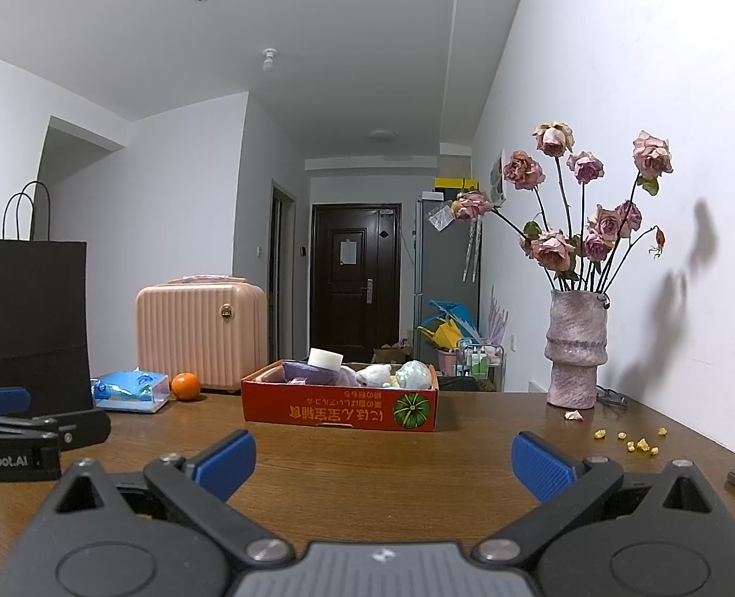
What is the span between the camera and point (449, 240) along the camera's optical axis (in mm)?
3319

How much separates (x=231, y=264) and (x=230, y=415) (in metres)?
2.58

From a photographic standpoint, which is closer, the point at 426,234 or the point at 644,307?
the point at 644,307

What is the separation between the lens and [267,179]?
12.116 ft

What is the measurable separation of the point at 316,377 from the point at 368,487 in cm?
29.8

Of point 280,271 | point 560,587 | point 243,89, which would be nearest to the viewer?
point 560,587

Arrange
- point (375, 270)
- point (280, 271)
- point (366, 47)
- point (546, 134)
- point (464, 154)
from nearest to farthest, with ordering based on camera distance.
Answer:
point (546, 134), point (366, 47), point (464, 154), point (280, 271), point (375, 270)

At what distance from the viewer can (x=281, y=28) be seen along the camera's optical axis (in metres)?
2.17

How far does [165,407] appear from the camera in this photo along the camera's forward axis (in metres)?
0.68

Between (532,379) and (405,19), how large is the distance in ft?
7.48

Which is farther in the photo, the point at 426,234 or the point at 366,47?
the point at 426,234

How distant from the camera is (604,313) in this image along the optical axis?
691 millimetres

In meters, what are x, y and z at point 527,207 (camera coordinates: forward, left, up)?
(1.839, -0.792, 0.471)

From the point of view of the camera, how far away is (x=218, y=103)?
3.06 meters

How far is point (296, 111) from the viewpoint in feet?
11.58

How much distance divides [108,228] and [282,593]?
4062 mm

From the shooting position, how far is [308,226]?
521.2cm

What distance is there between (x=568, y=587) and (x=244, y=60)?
3.26 m

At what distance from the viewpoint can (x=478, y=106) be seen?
300.2cm

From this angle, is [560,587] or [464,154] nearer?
[560,587]

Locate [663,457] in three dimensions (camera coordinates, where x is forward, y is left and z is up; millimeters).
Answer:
(428, -438, -223)

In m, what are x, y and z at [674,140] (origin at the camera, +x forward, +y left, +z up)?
(0.588, -0.624, 0.352)

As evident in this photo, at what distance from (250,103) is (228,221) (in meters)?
1.12
